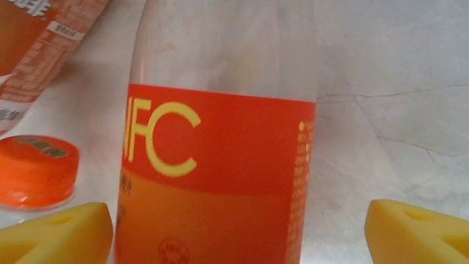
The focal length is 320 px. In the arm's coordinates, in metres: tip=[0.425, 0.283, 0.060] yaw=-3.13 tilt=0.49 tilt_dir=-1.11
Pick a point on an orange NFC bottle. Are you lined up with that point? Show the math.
Orange NFC bottle: pixel (222, 91)
Going straight down, the gripper lands at: (237, 217)
Error right in the picture ≈ 0.000 m
Error up in the picture ≈ 0.036 m
Picture right, in the arm's axes = (cos(yaw), sin(yaw)) = (cos(-3.13), sin(-3.13)) = (-1.000, -0.012)
Picture up, in the arm's axes = (-sin(yaw), cos(yaw)) = (0.012, -1.000)
Move = error right * picture right + error up * picture up = 0.000 * (-1.000, -0.012) + 0.036 * (0.012, -1.000) = (0.000, -0.036) m
Target = tip + move = (0.425, 0.283) + (0.000, -0.036) = (0.425, 0.247) m
Length of the move = sqrt(0.000^2 + (-0.036)^2) = 0.036 m
Lined up (within 0.02 m)? 0.036 >= 0.02, so no
